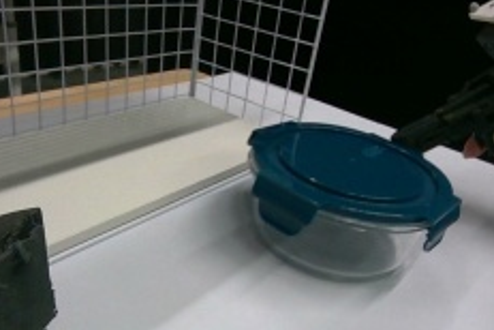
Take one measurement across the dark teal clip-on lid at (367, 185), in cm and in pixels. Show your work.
Physical span ~ 14.3 cm
Opposite edges: (256, 174), (453, 195)
Apparent span = sqrt((453 - 256)**2 + (195 - 174)**2) = 198 px
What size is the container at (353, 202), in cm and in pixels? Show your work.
Physical span ~ 14.2 cm
Opposite edges: (253, 201), (458, 201)
Apparent span = 458 - 253 = 205 px
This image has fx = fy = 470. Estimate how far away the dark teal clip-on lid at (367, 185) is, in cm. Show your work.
Distance = focal length * physical span / apparent span = 470 * 14.3 / 198 = 33.9 cm
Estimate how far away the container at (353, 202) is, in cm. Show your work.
Distance = focal length * physical span / apparent span = 470 * 14.2 / 205 = 32.6 cm
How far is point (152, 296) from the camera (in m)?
0.289
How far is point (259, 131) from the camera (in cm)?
36.5
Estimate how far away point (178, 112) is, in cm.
52.4
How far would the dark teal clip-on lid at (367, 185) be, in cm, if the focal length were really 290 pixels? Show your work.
Distance = focal length * physical span / apparent span = 290 * 14.3 / 198 = 20.9 cm
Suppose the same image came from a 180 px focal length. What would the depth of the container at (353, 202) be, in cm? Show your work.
Distance = focal length * physical span / apparent span = 180 * 14.2 / 205 = 12.5 cm
